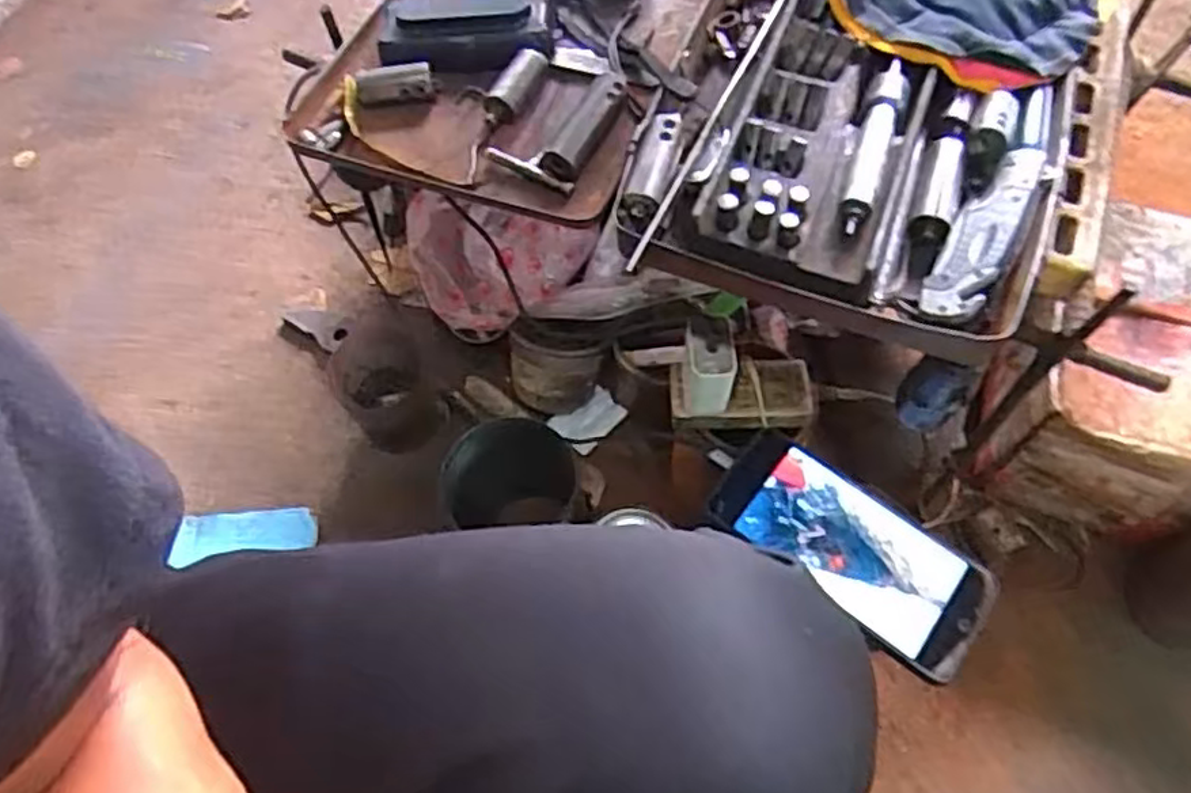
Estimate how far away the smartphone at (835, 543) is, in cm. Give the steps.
Opposite edges: (727, 471), (975, 637)
True size across the line of sight ≈ 18.4 cm
Apparent size = sqrt((975 - 727)^2 + (637 - 471)^2) = 298 px
Focal length ≈ 840 px
Depth = focal length * true size / apparent size = 840 * 18.4 / 298 = 51.9 cm
